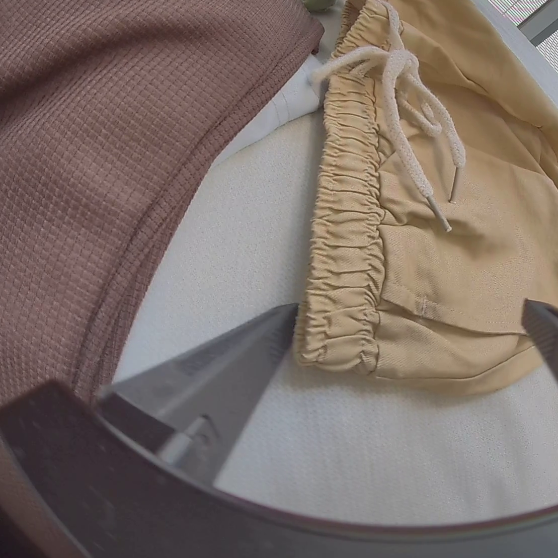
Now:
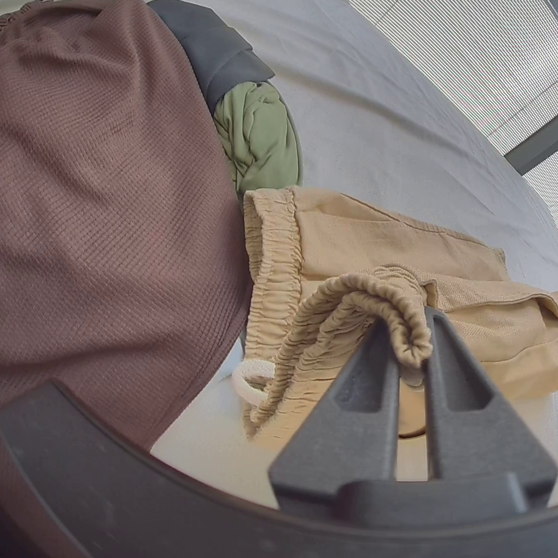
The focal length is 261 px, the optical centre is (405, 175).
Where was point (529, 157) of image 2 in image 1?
[541, 27]
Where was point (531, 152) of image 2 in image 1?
[542, 21]
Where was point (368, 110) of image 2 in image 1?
out of view
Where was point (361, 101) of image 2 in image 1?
out of view
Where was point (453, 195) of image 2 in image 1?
hidden
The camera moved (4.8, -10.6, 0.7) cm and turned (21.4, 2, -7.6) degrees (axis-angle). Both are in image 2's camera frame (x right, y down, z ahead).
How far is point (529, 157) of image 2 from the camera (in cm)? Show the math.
Same point in image 1: (541, 27)
Lens distortion: too large to triangulate
Depth ≈ 141.3 cm
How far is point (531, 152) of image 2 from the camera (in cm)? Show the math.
Same point in image 1: (542, 21)
Lens distortion: too large to triangulate
Depth ≈ 141.7 cm
